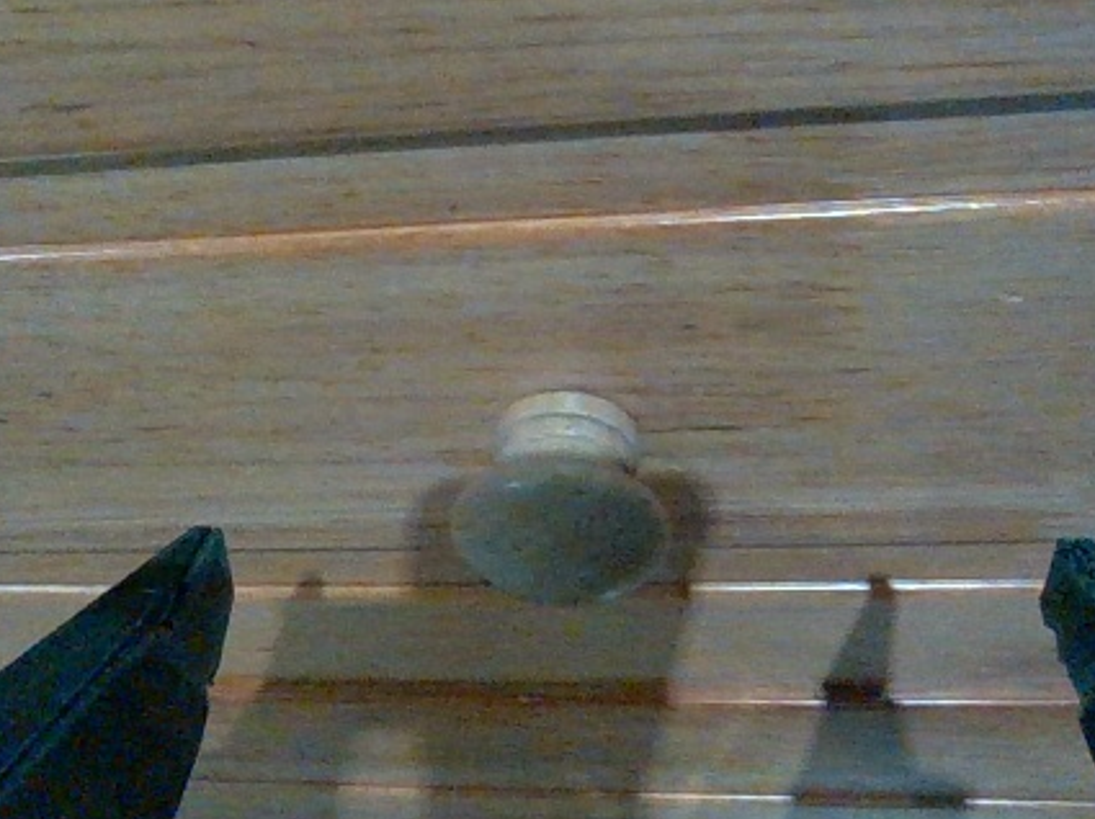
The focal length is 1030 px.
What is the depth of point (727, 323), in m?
0.109
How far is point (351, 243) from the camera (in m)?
0.103
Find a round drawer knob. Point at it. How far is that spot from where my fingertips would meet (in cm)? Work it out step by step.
Where the fingertips would meet: pixel (633, 573), depth: about 10.2 cm
Round drawer knob: pixel (557, 524), depth: about 11.2 cm
Forward = object depth - fingertip depth = 11.2 - 10.2 = 1.0 cm
Right of the fingertips: about -0.7 cm
Down from the fingertips: about -0.3 cm
Total distance = sqrt(forward^2 + right^2 + down^2) = sqrt(1.0^2 + (-0.7)^2 + (-0.3)^2) = 1.3 cm
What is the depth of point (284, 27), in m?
0.087
